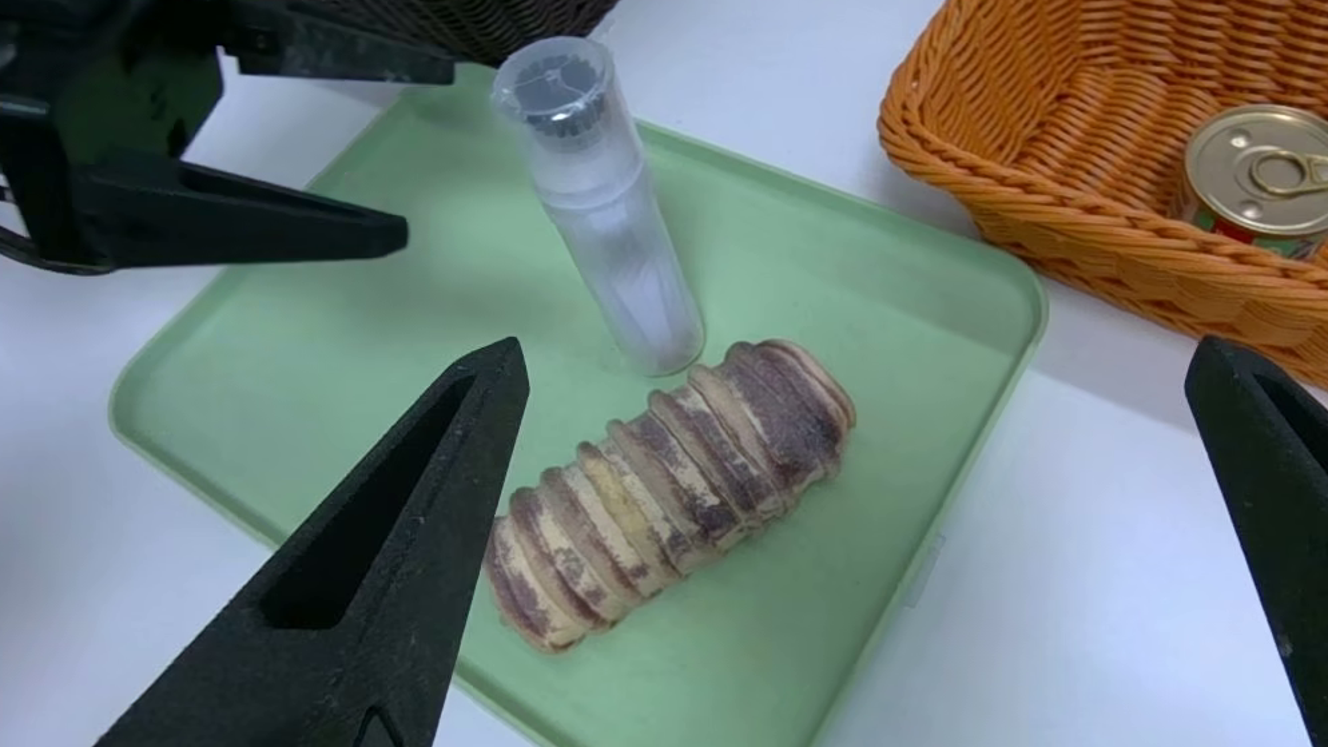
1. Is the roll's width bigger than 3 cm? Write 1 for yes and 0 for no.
1
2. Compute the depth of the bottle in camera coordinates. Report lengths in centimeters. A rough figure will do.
29
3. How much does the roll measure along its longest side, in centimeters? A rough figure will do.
15
